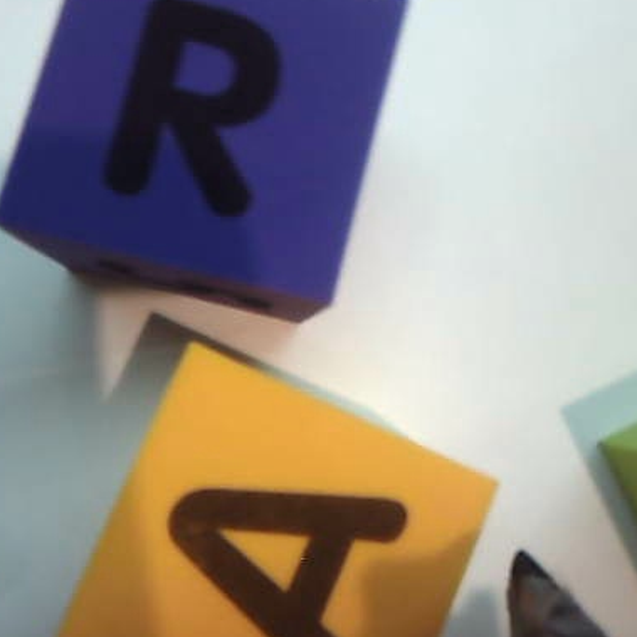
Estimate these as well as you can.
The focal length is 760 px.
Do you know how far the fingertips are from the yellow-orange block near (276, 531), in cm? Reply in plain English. The fingertips are 0.9 centimetres from the yellow-orange block near (276, 531).
